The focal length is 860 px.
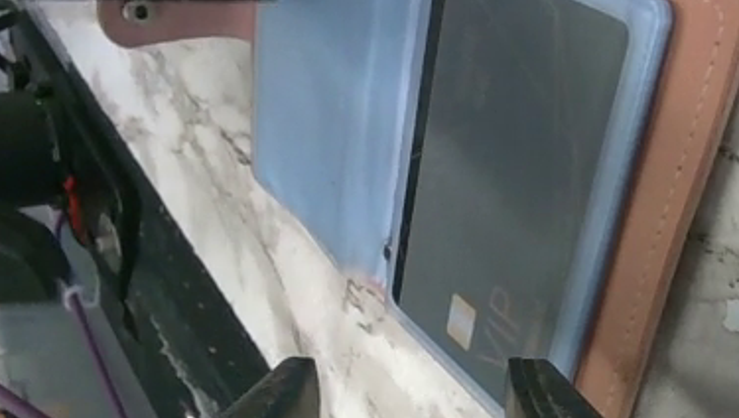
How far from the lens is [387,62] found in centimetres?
19.9

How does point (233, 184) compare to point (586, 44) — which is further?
point (233, 184)

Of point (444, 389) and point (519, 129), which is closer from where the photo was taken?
point (519, 129)

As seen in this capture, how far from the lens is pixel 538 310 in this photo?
16.6 cm

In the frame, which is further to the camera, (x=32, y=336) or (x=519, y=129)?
(x=32, y=336)

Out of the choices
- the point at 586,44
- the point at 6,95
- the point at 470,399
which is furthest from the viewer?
the point at 6,95

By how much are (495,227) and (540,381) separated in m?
0.06

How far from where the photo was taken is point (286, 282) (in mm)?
287

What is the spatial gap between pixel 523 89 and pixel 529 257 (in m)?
0.03

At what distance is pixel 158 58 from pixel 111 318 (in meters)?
0.19

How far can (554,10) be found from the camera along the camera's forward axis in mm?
149

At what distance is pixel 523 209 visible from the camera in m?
0.17

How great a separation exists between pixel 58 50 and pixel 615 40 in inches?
15.89

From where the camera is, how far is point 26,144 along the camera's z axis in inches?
18.00

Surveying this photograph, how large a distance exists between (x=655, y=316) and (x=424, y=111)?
70mm

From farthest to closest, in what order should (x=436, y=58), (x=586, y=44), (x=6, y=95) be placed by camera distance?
1. (x=6, y=95)
2. (x=436, y=58)
3. (x=586, y=44)

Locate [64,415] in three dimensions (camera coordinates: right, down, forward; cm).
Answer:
(-23.6, 16.1, 68.1)

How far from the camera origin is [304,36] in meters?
0.23

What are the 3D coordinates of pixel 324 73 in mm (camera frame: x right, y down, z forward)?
(-11, -34, 221)

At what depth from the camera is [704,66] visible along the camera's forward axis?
0.423 feet

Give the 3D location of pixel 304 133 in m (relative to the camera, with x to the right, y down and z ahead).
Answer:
(-0.017, -0.020, 0.236)

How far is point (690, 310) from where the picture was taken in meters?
0.14

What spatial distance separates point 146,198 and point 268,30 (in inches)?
7.33
